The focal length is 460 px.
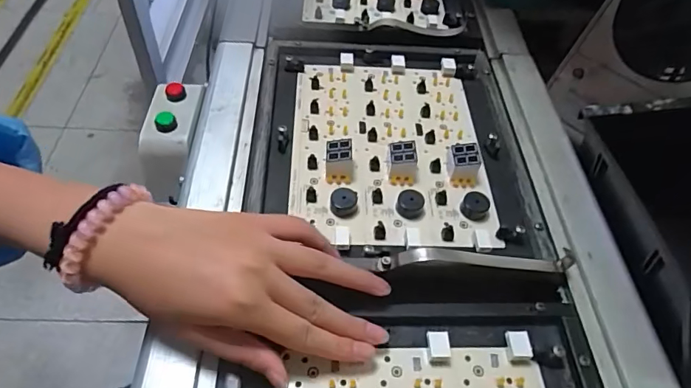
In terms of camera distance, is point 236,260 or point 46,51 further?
point 46,51

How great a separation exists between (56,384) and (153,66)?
2.261 ft

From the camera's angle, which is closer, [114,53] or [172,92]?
[172,92]

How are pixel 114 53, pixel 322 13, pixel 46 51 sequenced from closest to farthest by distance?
pixel 322 13 → pixel 114 53 → pixel 46 51

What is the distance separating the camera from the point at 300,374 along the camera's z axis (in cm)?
28.8

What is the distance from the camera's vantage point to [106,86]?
148.3cm

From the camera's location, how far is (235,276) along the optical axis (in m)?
0.25

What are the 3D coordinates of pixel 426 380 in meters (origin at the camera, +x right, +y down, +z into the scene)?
(0.050, 0.117, 0.288)

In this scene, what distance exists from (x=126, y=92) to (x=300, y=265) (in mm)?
1432

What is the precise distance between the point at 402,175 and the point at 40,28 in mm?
1806

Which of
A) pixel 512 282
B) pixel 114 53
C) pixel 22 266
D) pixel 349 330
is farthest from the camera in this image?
pixel 114 53

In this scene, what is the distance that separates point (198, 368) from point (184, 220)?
9.0cm

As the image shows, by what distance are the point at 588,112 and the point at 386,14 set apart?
246 millimetres

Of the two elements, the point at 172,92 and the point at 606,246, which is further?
the point at 172,92

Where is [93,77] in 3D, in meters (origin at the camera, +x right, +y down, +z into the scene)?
(-0.804, -0.371, 1.472)

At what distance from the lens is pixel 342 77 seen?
18.25 inches

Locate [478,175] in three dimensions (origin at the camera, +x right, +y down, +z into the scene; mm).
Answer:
(112, -16, 389)

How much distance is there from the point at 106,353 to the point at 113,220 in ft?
3.00

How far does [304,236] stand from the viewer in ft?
0.94

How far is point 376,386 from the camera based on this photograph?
28.4 centimetres

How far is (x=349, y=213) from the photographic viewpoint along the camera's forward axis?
35.6cm

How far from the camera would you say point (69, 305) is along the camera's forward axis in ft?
3.41

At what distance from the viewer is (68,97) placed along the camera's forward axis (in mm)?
1504
